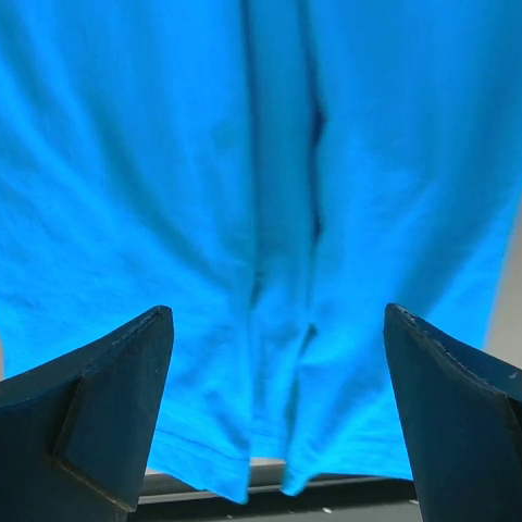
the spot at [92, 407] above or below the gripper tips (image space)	below
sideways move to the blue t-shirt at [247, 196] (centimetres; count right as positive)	-1.2
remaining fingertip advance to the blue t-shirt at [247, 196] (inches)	1.9
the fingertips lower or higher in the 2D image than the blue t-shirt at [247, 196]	lower
